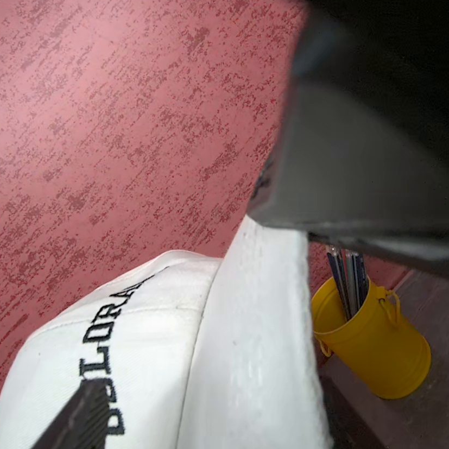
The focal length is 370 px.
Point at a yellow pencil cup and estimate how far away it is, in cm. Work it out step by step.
Pixel: (378, 343)
Edge pixels: (347, 365), (399, 299)
Size in the image = √((399 − 347)² + (365 − 299)²) = 84 px
True size ≈ 9.5 cm
Depth = focal length × true size ÷ size in the image = 370 × 9.5 ÷ 84 = 41.8 cm
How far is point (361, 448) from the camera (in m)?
0.069
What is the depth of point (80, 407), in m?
0.081
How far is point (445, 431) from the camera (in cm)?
36.8
